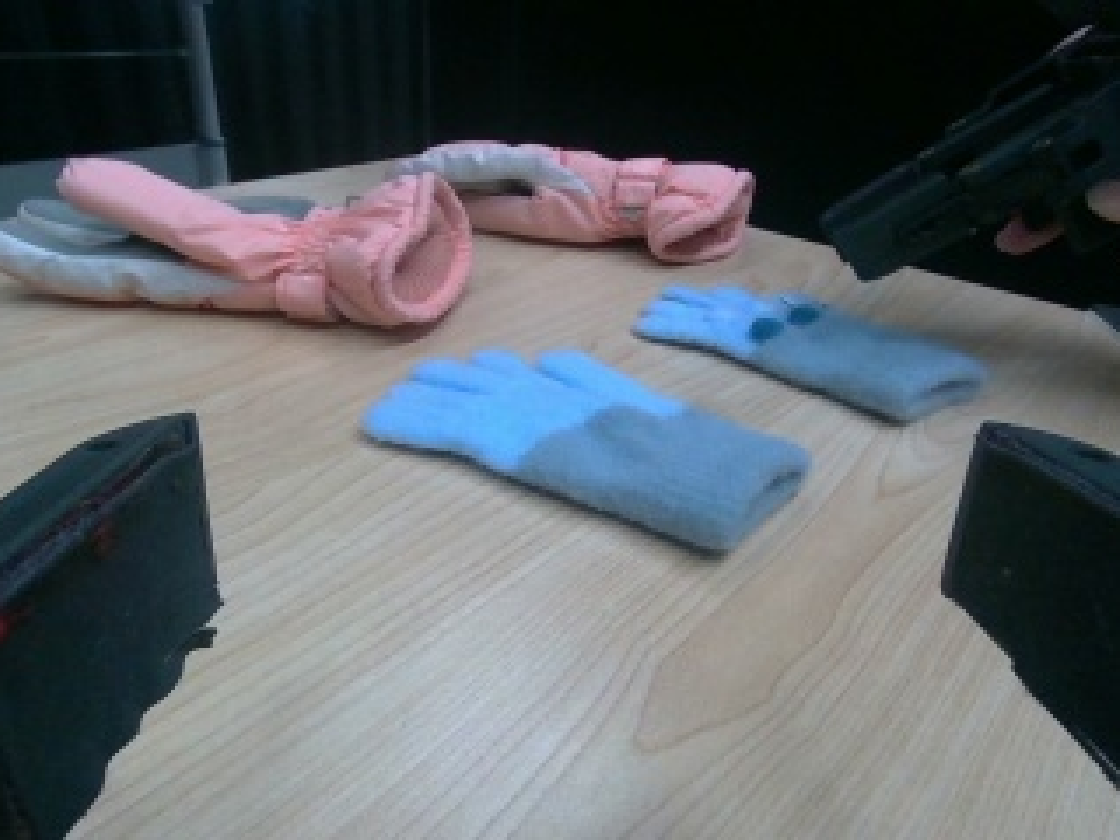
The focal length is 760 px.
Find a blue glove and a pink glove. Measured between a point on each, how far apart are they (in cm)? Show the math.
Blue glove: pixel (887, 372), depth ≈ 28.2 cm
Pink glove: pixel (365, 264), depth ≈ 29.3 cm
Difference across the image ≈ 20.0 cm
Depth difference = 29.3 - 28.2 = 1.1 cm
Straight-line distance = sqrt(difference across the image^2 + depth difference^2) = sqrt(20.0^2 + 1.1^2) = 20.0 cm
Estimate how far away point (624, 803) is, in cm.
14.2
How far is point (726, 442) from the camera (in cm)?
22.7
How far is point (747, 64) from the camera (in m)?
0.697
